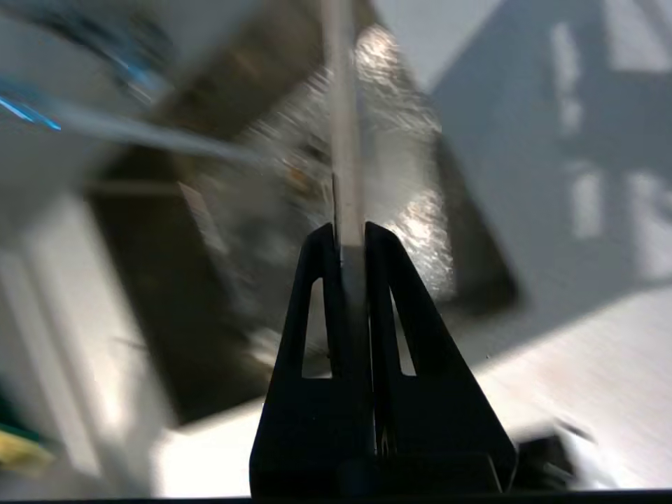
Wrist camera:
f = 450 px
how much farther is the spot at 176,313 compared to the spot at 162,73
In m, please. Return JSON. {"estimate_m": 0.218}
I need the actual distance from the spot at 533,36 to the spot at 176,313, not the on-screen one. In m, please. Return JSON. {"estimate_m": 0.627}
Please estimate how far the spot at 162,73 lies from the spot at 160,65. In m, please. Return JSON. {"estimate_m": 0.012}
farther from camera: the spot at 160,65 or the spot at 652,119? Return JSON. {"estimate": "spot at 160,65"}
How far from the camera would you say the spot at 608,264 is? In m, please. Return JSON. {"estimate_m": 0.363}
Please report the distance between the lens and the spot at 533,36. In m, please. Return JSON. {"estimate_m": 0.382}
